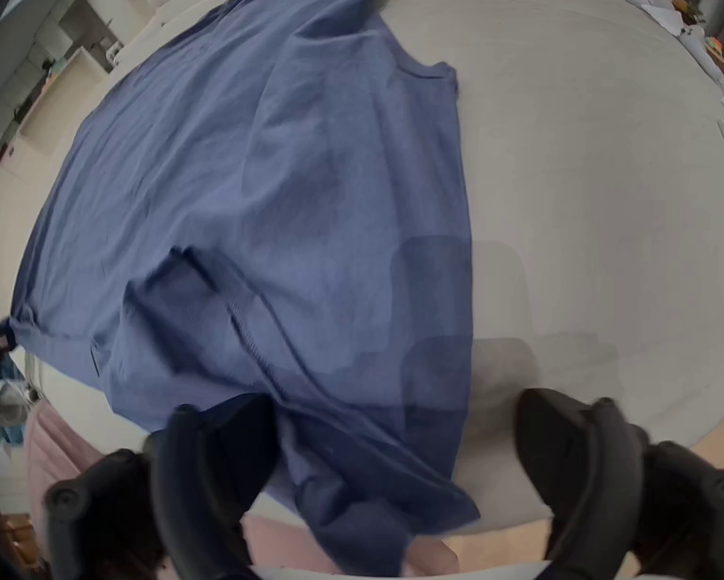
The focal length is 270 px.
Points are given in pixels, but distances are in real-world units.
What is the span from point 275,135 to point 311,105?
0.022m

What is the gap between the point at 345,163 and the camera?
0.333 ft

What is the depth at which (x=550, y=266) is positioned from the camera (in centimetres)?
9.3

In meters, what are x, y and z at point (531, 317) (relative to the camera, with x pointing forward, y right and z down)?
(0.095, 0.069, 0.012)

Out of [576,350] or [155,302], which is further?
[155,302]

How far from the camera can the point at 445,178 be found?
0.093 metres

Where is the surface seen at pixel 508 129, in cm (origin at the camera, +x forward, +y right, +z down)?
(10.2, 6.9, -7.8)

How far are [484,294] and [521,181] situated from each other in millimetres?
55

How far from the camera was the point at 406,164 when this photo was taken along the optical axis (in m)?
0.094

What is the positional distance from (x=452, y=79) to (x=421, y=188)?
6.9 cm

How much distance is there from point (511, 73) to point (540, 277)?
123mm

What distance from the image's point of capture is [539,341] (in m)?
0.094

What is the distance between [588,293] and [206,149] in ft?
0.690

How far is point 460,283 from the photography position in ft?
0.289

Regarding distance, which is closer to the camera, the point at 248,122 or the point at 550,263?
the point at 550,263

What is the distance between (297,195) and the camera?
10.1 cm

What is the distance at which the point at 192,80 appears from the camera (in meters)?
0.138

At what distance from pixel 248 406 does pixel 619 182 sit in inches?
7.40

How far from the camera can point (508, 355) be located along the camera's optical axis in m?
0.092

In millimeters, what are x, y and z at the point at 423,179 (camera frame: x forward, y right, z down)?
(92, 22, -41)

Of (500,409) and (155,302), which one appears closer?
(500,409)
